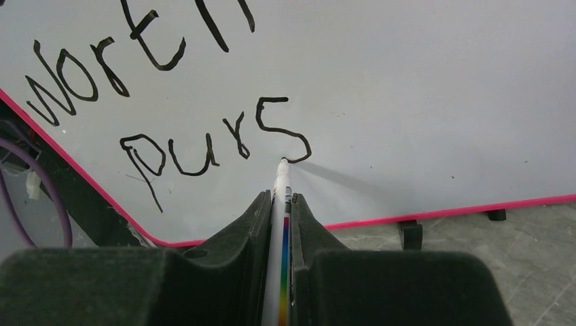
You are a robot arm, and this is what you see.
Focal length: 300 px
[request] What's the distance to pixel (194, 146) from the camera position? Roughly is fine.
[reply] 0.20 m.
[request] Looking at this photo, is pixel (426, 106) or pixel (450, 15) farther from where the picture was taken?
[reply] Pixel (426, 106) is the more distant one.
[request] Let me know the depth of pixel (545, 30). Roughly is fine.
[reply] Its depth is about 0.13 m.
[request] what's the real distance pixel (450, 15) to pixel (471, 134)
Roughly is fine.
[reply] My estimate is 0.07 m.
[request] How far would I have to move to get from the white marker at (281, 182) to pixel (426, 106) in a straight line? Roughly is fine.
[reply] 0.09 m or so.
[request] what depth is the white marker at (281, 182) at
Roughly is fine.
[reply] Somewhere near 0.16 m.
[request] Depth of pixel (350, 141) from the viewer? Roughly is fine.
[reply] Roughly 0.19 m.
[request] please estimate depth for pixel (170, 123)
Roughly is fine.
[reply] It's roughly 0.19 m from the lens.
